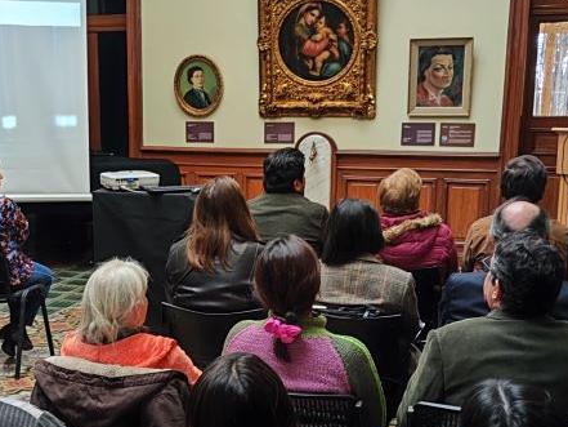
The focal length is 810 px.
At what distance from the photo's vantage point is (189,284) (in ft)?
10.4

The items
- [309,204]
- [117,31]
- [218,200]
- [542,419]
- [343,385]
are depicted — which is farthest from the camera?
[117,31]

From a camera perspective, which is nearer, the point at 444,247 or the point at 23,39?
the point at 444,247

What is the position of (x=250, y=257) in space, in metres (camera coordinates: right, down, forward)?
(-0.14, 0.17, 3.20)

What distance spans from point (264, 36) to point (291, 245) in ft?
17.4

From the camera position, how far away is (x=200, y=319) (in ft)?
9.46

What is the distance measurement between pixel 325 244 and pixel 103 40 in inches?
221

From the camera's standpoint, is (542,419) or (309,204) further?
(309,204)

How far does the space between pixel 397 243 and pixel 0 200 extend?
2130 mm

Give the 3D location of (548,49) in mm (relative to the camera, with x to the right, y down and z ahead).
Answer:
(2155, -1349, 7156)

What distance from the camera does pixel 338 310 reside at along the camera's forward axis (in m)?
2.87

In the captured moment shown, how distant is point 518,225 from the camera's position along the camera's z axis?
131 inches

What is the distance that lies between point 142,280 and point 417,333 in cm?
134

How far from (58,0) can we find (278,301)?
532 cm

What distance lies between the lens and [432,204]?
23.9 feet

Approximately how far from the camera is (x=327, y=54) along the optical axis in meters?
7.28

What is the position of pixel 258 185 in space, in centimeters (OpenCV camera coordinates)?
(-25, -26, 760)

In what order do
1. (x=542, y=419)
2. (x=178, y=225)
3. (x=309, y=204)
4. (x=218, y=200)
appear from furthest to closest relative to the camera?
(x=178, y=225)
(x=309, y=204)
(x=218, y=200)
(x=542, y=419)

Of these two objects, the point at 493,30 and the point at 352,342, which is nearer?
the point at 352,342

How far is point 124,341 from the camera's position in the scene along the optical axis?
2147mm

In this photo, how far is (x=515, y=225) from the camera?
3328 mm

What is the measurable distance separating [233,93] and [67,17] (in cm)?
166

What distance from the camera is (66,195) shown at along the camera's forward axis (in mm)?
6873
